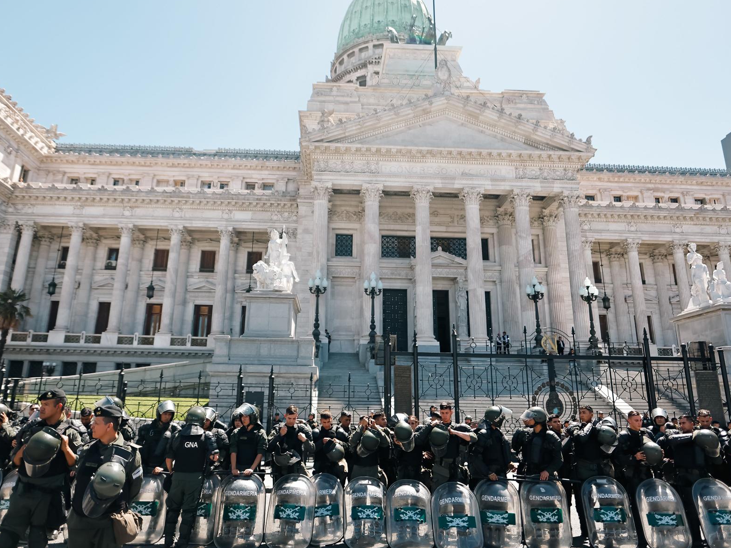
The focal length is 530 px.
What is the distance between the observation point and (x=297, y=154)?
45466 mm

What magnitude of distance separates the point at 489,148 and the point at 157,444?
28115 millimetres

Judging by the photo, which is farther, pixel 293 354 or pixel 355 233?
pixel 355 233

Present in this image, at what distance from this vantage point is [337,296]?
33576 millimetres

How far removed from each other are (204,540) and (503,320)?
90.7 feet

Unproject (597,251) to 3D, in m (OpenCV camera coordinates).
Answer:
(17.68, -1.76, 41.26)

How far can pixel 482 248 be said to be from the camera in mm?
35885

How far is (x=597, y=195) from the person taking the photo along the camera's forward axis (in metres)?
44.3

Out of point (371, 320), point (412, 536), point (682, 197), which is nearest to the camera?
point (412, 536)

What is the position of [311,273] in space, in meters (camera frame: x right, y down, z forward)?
(-3.09, -0.03, 30.55)

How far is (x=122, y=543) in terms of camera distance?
4.95m

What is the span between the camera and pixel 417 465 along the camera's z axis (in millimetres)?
8280

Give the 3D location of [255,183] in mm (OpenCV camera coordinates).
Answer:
(-8715, -7195, 41781)

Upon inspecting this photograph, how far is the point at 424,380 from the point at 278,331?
6.98 metres

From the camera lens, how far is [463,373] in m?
22.8

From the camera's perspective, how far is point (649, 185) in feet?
148

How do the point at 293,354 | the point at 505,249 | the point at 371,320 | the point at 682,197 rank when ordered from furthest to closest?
the point at 682,197 → the point at 505,249 → the point at 371,320 → the point at 293,354

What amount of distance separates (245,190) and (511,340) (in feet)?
71.5

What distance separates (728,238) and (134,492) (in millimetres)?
44947

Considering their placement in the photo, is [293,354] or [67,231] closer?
[293,354]

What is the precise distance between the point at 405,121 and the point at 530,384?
17330 mm

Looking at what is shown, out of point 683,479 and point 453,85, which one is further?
point 453,85

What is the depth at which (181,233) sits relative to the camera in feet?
120
